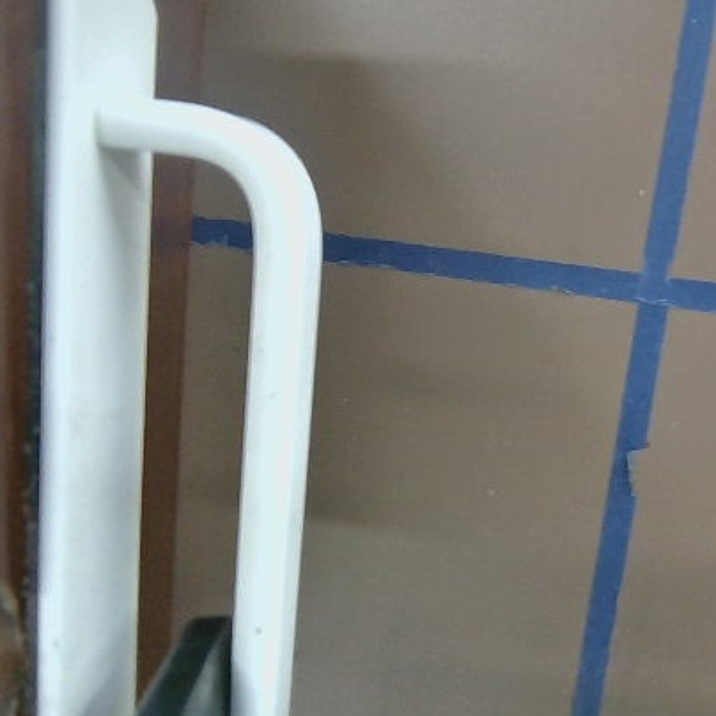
Relative to where the gripper currently aims, the white bar handle @ x=107, y=123 lies 6.3 centimeters to the left and 9.4 centimeters up.
In this image, the depth of the white bar handle @ x=107, y=123 is roughly 13.3 centimeters.
